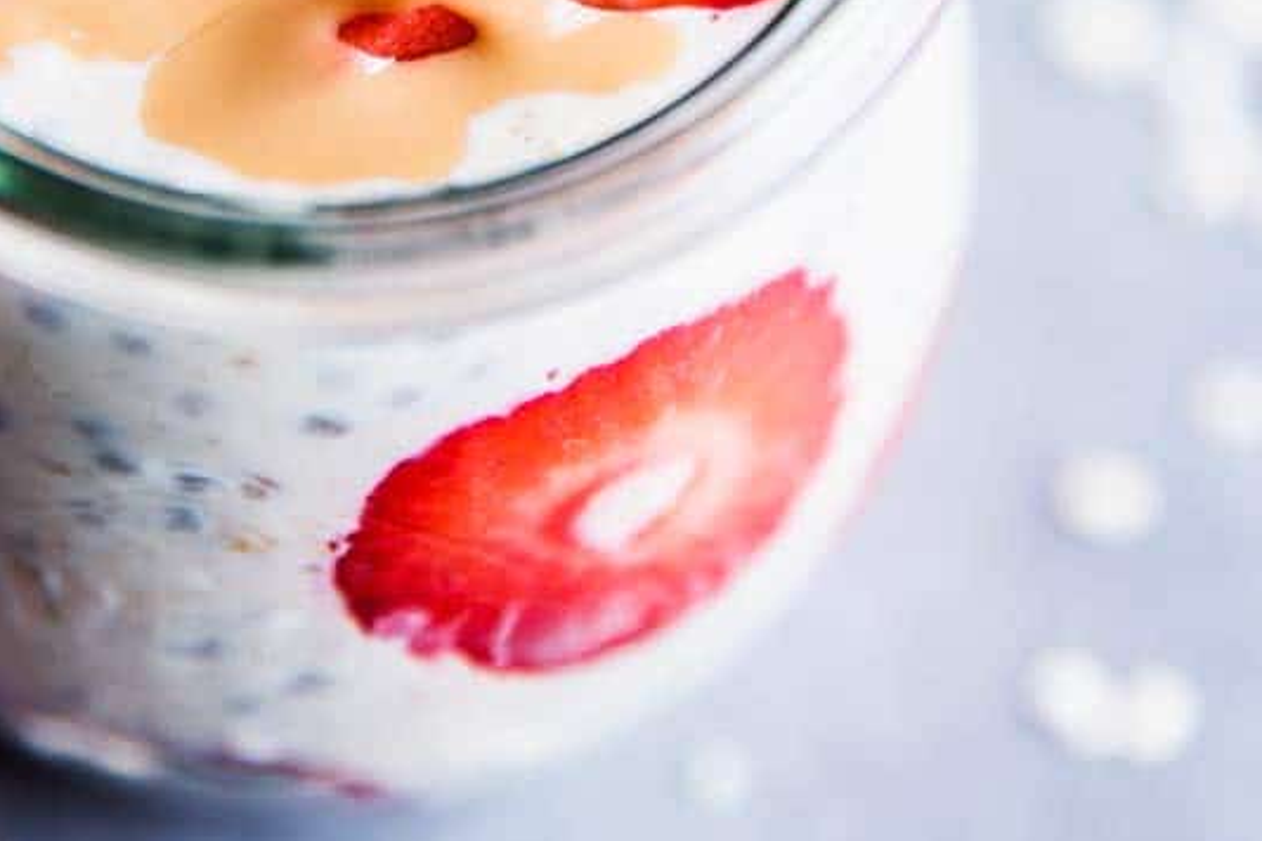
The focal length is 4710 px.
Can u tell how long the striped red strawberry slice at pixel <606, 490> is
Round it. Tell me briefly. I make the striped red strawberry slice at pixel <606, 490> about 4 centimeters.
